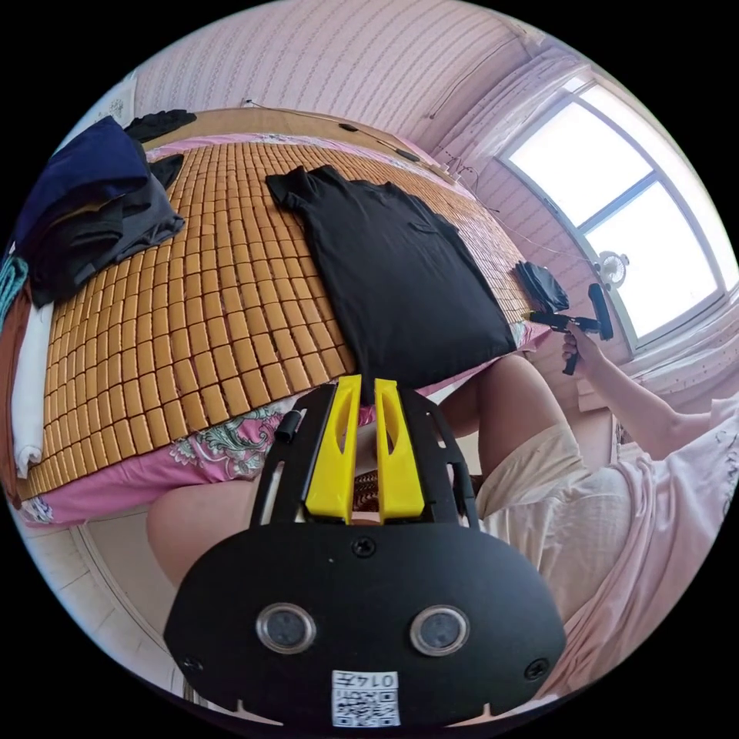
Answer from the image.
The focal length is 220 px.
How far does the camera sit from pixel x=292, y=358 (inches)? 10.5 in
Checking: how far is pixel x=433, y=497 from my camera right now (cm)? 6.3 cm
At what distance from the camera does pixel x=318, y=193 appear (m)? 0.378 m
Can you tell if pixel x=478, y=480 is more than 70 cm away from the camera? No
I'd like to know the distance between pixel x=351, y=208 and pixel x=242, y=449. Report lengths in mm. 522 mm
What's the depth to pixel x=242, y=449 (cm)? 22.2 cm
